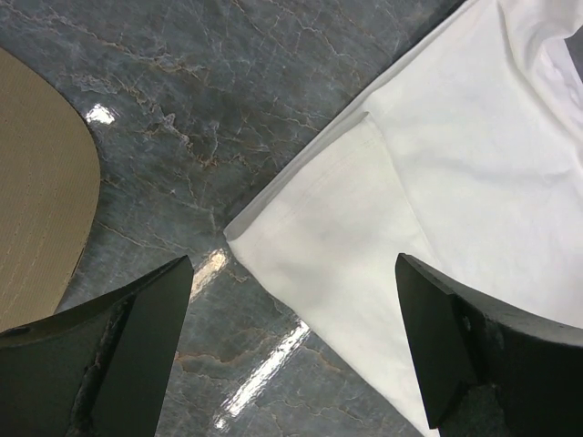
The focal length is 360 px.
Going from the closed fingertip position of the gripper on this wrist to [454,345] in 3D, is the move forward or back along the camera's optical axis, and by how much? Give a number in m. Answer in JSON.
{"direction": "back", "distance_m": 0.056}

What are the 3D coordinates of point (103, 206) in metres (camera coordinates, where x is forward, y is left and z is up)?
(0.196, 0.107, 0.008)

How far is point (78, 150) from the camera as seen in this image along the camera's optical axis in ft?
0.571

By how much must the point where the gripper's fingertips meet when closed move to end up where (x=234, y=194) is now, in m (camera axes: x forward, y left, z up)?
(0.076, 0.037, 0.035)

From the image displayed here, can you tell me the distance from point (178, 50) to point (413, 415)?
1.142 feet

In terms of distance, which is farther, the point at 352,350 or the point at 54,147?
the point at 352,350

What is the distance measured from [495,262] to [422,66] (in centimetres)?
20.2

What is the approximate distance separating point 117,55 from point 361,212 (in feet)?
0.593

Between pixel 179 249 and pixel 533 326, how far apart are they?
7.40 inches

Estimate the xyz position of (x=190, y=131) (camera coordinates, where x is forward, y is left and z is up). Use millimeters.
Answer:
(206, 61, 51)

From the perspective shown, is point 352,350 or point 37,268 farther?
point 352,350

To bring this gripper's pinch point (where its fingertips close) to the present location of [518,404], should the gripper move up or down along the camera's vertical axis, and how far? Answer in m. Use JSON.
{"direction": "down", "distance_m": 0.017}

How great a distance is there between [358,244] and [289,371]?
111 mm

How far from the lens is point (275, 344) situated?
26.1cm

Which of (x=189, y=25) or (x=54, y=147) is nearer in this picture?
(x=54, y=147)

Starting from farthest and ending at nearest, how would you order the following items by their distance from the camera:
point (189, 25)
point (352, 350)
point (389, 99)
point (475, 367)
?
point (352, 350)
point (389, 99)
point (189, 25)
point (475, 367)

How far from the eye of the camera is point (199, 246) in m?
0.223

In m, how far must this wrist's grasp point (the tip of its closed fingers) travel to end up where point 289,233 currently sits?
0.090

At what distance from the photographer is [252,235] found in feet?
0.733

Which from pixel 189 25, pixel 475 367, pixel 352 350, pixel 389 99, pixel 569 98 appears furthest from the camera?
pixel 569 98

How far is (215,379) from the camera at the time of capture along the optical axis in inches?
9.72

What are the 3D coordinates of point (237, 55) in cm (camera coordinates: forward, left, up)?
(20.8, 3.5, 9.6)

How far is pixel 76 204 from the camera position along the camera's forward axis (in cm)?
17.2

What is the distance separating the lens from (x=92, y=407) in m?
0.077

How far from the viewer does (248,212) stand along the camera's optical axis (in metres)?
0.230

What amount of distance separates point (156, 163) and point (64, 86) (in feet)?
0.186

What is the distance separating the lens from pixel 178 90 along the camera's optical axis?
19.9 centimetres
